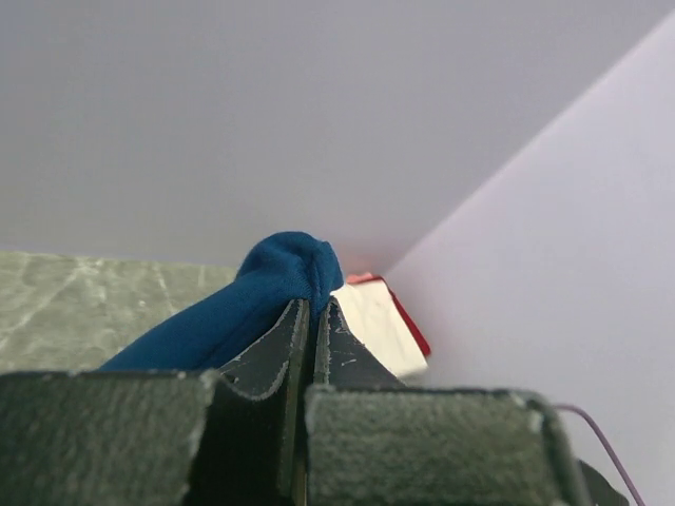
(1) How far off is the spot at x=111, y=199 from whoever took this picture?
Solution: 60.3 cm
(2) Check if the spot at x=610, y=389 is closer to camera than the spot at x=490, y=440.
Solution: no
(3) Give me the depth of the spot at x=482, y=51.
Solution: 61.7 cm
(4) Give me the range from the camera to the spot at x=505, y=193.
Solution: 88.8 cm
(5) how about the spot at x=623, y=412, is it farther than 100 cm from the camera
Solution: no
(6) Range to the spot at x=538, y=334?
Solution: 81.3 cm
